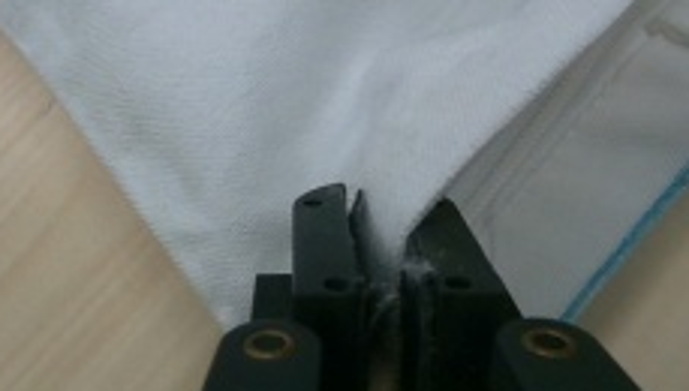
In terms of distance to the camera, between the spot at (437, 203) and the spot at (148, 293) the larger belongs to the spot at (148, 293).
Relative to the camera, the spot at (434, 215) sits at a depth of 104 mm.
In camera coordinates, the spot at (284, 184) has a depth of 151 mm.
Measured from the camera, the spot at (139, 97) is 169 mm away.
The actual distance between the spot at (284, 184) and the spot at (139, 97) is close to 49 mm.
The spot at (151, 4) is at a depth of 178 mm.
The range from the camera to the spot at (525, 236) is 123 mm.
